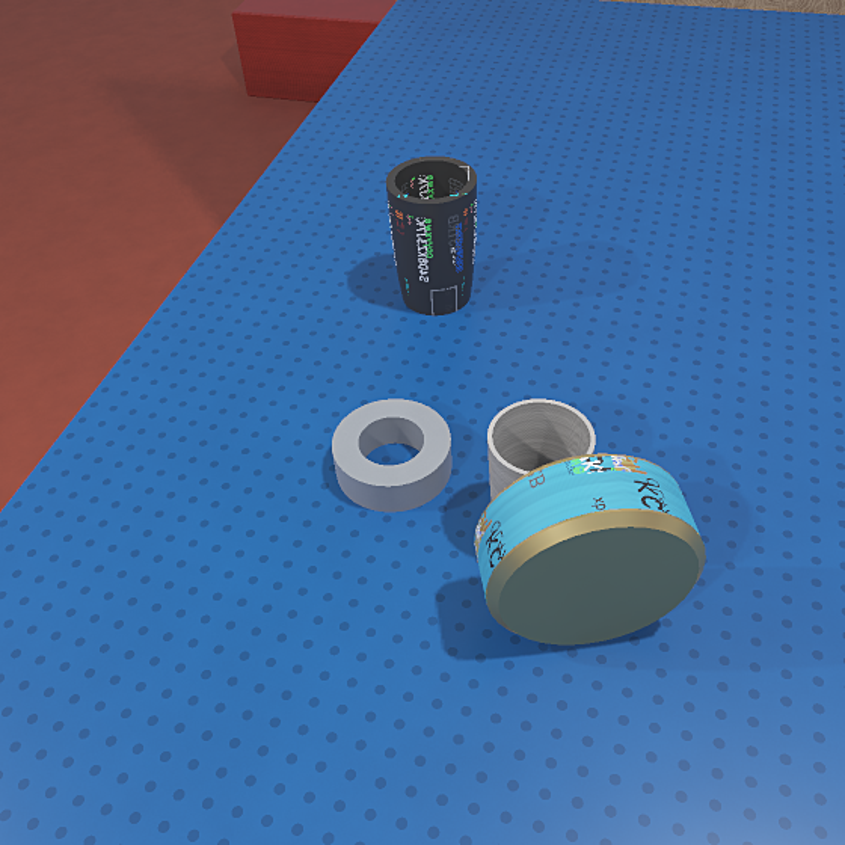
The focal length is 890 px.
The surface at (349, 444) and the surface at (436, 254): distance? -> 0.127 m
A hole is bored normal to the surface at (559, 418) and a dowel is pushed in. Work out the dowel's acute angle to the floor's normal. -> 88°
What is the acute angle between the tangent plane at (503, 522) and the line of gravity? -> 37°
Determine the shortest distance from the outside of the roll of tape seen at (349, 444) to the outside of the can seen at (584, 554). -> 0.057 m
